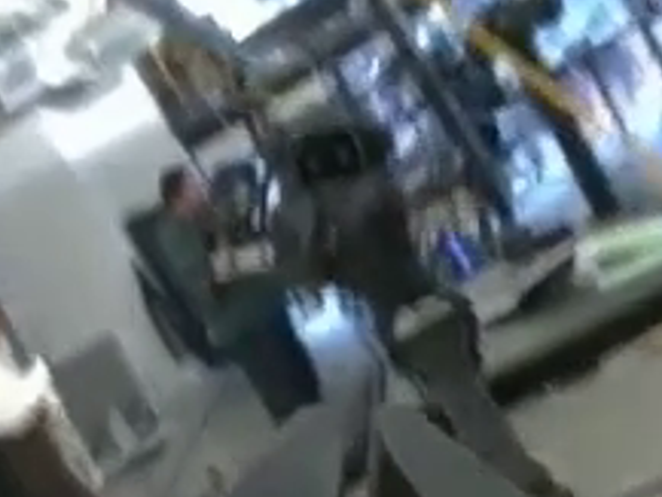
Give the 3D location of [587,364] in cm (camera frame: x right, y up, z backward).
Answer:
(30.1, -13.8, -119.1)

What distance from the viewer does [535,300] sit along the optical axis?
1.295 meters

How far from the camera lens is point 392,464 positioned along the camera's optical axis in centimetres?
9.5

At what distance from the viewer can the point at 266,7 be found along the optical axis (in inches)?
206.78

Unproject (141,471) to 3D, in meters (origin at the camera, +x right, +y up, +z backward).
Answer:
(-0.994, -1.166, -5.118)

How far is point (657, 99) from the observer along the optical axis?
5.538 metres

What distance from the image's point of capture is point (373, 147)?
2.204 feet

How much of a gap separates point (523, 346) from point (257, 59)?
410.9 cm

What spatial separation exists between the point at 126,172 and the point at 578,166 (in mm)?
4163

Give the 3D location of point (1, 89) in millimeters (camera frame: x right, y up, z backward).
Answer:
(-1755, 841, -5205)

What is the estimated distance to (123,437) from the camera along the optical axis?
520.5cm

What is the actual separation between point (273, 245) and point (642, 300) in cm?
68.8

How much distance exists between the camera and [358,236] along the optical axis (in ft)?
2.025

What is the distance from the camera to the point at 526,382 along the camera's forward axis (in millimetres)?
1187

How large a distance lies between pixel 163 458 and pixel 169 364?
537 mm

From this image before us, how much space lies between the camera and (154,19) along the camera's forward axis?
16.539 feet
